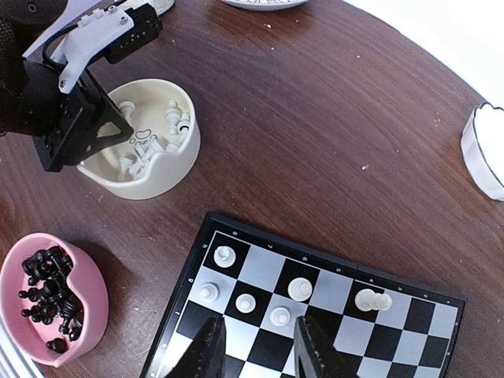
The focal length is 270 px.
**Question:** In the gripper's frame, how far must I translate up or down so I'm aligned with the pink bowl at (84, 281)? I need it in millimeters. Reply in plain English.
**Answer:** In the tool frame, the vertical correction needed to align with the pink bowl at (84, 281) is 59 millimeters down.

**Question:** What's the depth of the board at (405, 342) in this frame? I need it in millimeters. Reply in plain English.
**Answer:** The distance from the camera to the board is 189 millimeters.

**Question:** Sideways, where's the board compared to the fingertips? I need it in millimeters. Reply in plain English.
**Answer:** Lining my fingers up with the board takes a sideways move of 134 millimeters right.

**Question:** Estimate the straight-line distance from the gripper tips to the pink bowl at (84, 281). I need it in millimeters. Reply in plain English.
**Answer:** Measured at the fingertips, my distance to the pink bowl is 173 millimeters.

